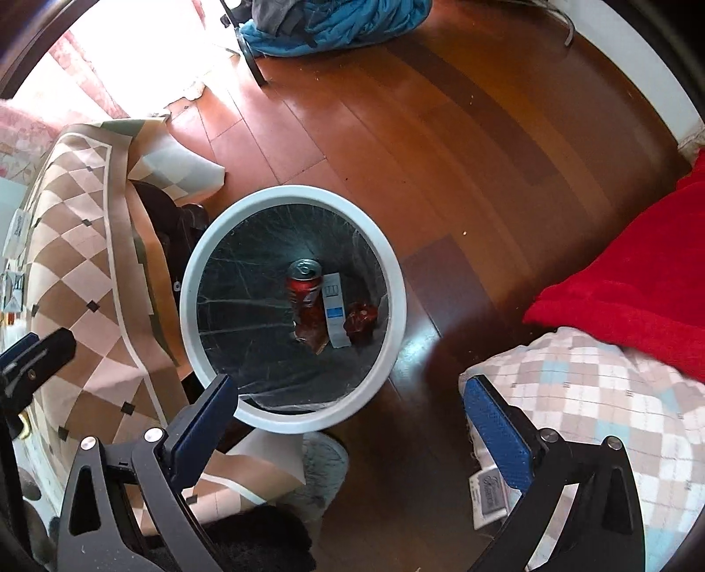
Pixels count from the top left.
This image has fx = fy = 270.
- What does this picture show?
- A view from above, past two gripper jaws, of a round bin with a few pieces of rubbish in it, standing on a reddish-brown floor between a checked tablecloth and some bedding.
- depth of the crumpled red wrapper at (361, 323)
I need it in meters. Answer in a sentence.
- In camera coordinates, the crumpled red wrapper at (361, 323) has a depth of 0.454 metres.
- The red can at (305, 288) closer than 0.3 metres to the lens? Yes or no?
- no
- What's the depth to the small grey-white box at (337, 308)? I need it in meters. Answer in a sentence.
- The small grey-white box at (337, 308) lies at roughly 0.459 metres from the camera.
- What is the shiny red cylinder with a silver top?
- A drink can
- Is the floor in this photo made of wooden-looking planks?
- Yes, it is.
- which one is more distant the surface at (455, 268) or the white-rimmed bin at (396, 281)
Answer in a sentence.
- Of the surface at (455, 268) and the white-rimmed bin at (396, 281), the more remote from the camera is the surface at (455, 268).
